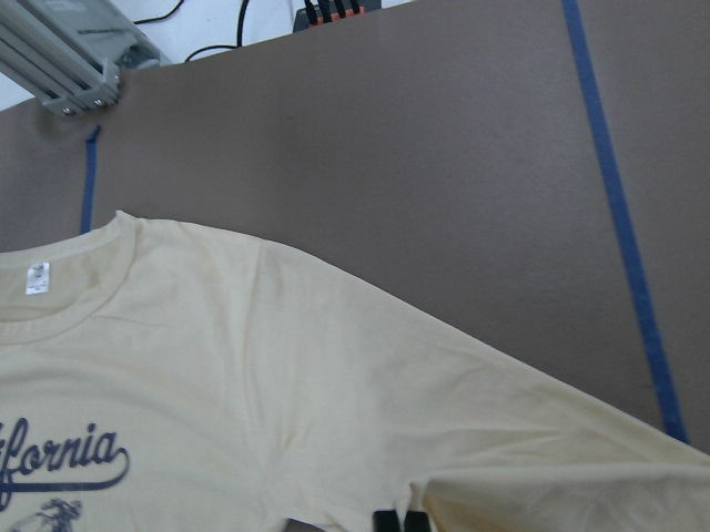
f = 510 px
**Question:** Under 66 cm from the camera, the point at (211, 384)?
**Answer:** yes

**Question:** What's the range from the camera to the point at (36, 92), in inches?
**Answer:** In camera coordinates, the point at (36, 92) has a depth of 16.9 in.

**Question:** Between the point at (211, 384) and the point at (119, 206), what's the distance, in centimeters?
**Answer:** The 3D distance between the point at (211, 384) and the point at (119, 206) comes to 17.5 cm.

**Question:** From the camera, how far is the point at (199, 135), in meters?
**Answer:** From where the picture was taken, the point at (199, 135) is about 0.423 m away.

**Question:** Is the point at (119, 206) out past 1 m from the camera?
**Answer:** no

